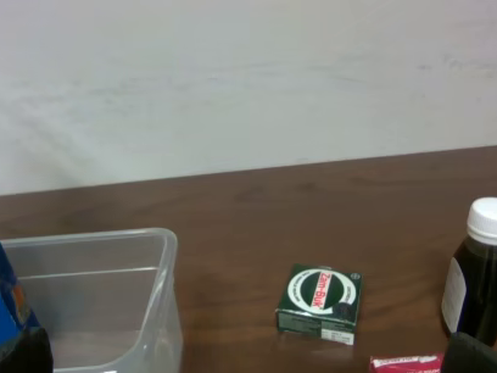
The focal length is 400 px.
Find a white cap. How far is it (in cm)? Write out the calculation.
Position in the image: (495, 220)
Endpoints: (495, 198), (495, 244)
Span in pixels = 244 − 198 = 46 px
True span ≈ 3.1 cm
Depth = focal length × true span ÷ span in pixels = 400 × 3.1 ÷ 46 = 27.0 cm
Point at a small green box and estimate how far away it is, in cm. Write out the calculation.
Position in the image: (320, 298)
Endpoints: (282, 294), (356, 309)
Span in pixels = √((356 − 282)² + (309 − 294)²) = 76 px
True span ≈ 6.0 cm
Depth = focal length × true span ÷ span in pixels = 400 × 6.0 ÷ 76 = 31.6 cm
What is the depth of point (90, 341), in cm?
33.2
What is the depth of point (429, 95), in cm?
56.7
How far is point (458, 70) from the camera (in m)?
0.55
